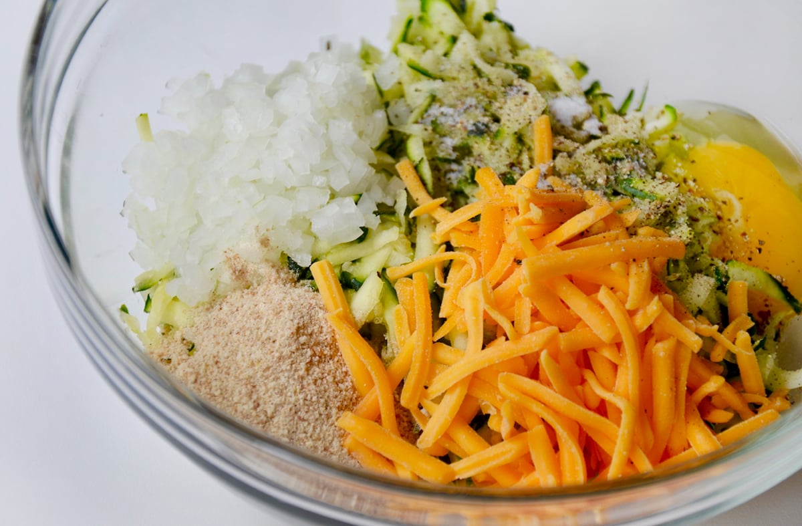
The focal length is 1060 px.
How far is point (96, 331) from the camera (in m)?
0.24
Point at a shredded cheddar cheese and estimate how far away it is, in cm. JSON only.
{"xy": [543, 345], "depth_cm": 24.6}
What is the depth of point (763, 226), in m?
0.30
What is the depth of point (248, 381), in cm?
25.4
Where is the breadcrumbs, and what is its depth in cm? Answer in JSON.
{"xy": [266, 360], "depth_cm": 25.6}
